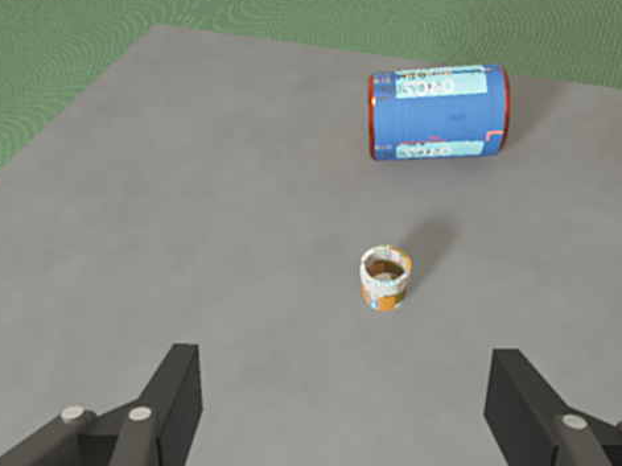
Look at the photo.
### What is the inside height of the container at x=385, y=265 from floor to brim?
About 3 centimeters

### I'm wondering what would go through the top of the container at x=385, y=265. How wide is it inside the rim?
About 3 centimeters

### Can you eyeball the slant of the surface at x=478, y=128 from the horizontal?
About 73°

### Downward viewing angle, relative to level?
About 49°

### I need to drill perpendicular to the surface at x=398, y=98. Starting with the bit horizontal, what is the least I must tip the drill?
About 60°

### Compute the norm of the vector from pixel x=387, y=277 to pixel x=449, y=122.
About 14 centimeters

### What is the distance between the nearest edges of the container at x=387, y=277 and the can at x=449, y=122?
About 10 centimeters

